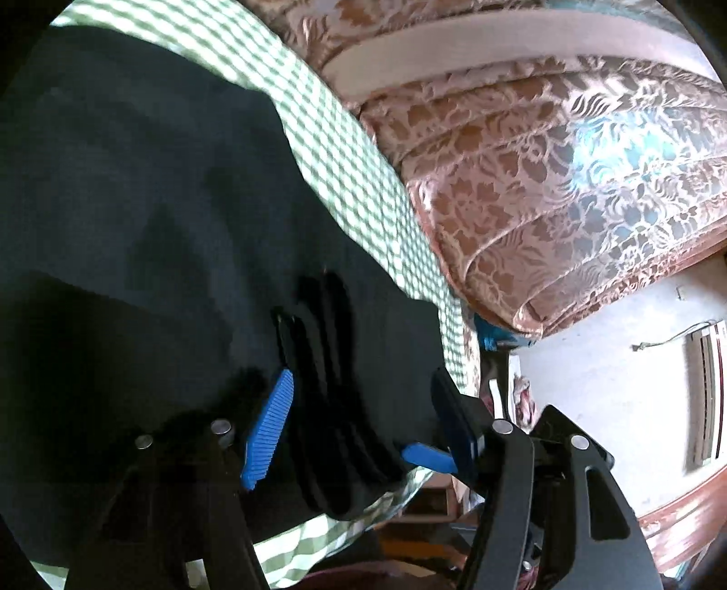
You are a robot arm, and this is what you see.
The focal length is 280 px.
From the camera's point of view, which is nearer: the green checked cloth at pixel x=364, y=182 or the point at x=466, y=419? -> point at x=466, y=419
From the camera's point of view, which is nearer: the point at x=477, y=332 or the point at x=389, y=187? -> point at x=389, y=187
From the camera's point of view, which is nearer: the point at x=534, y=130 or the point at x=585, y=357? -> point at x=534, y=130
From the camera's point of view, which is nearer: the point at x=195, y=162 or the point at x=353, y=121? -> point at x=195, y=162
